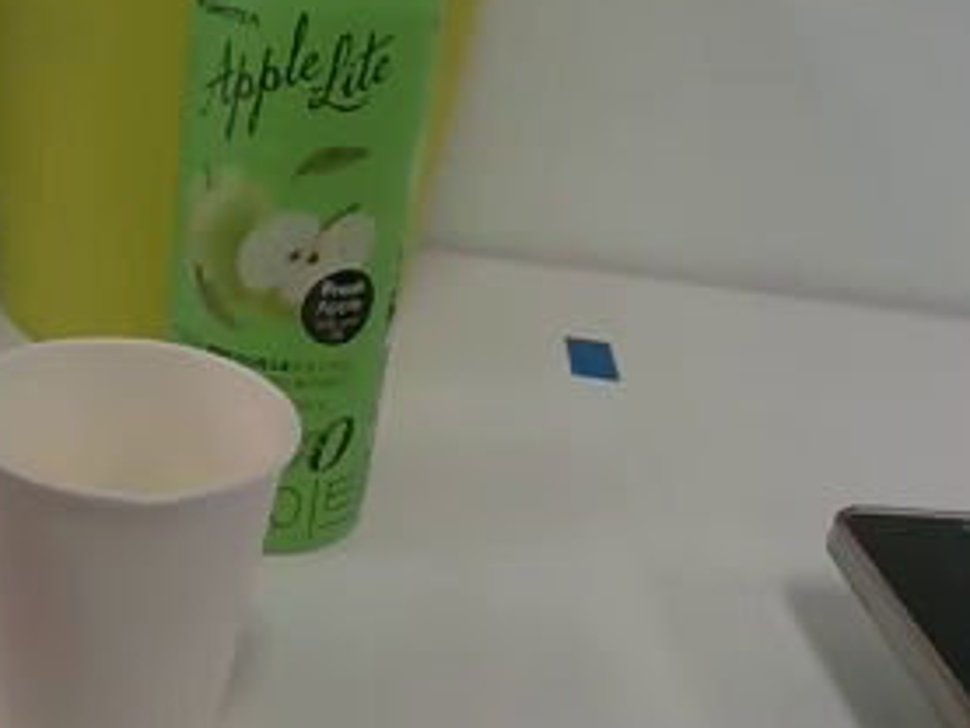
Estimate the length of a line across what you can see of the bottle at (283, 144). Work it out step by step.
Physical size ≈ 5.9 cm
Edges: (182, 132), (415, 161)
Apparent size = √((415 − 182)² + (161 − 132)²) = 235 px
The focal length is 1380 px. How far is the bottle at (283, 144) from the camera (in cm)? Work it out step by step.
Depth = focal length × physical size / apparent size = 1380 × 5.9 / 235 = 34.6 cm
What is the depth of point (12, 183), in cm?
47.7
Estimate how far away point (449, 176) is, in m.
0.623
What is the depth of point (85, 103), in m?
0.435
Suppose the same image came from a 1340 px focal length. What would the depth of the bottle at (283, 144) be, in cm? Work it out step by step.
Depth = focal length × physical size / apparent size = 1340 × 5.9 / 235 = 33.6 cm
